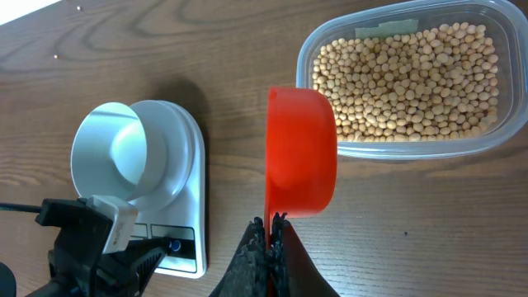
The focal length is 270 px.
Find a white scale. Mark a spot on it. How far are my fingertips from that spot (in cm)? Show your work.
Where the fingertips would meet: pixel (260, 245), depth ≈ 9.5 cm
White scale: pixel (171, 217), depth ≈ 32.8 cm
Ahead = object depth - fingertip depth = 32.8 - 9.5 = 23.3 cm
Right of the fingertips ≈ -11.1 cm
Down from the fingertips ≈ 5.1 cm
Straight-line distance = √(ahead² + right² + down²) = √(23.3² + (-11.1)² + 5.1²) = 26.3 cm
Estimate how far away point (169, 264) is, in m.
0.329
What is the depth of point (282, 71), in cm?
31.7
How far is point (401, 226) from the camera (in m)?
0.253
